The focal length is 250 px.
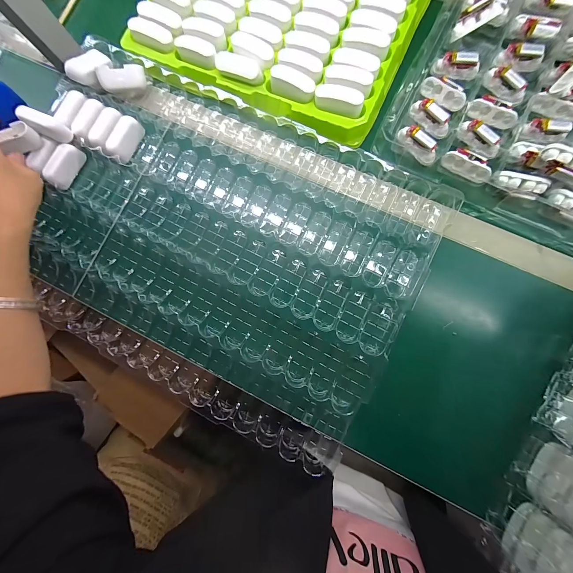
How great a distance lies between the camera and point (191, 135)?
1.192 ft

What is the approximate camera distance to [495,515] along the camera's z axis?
0.28 meters

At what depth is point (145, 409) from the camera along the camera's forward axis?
65.7 cm

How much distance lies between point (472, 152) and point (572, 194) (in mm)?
133

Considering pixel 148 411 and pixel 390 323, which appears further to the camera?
pixel 148 411

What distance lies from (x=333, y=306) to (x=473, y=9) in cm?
43.9

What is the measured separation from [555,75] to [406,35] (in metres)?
0.21

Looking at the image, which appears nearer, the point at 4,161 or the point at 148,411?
the point at 4,161

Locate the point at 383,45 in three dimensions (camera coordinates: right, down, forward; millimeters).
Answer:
(130, -324, 330)

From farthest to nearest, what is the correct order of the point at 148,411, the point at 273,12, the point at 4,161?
1. the point at 148,411
2. the point at 273,12
3. the point at 4,161

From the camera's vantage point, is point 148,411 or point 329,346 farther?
point 148,411

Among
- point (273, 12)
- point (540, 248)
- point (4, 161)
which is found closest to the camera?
point (4, 161)

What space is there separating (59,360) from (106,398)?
216 mm

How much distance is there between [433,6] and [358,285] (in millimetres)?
440

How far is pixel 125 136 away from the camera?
0.35 m

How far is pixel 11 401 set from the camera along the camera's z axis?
0.21 m

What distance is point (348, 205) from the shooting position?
339 mm

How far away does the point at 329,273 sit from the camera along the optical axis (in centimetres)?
33.2

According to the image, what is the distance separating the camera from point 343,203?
339 mm

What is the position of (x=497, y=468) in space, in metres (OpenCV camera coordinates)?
(0.256, 0.221, 0.298)

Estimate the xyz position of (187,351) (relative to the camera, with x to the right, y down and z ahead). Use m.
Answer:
(-0.133, 0.088, 0.330)

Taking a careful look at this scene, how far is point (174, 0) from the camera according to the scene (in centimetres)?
35.9

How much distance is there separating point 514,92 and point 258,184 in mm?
371
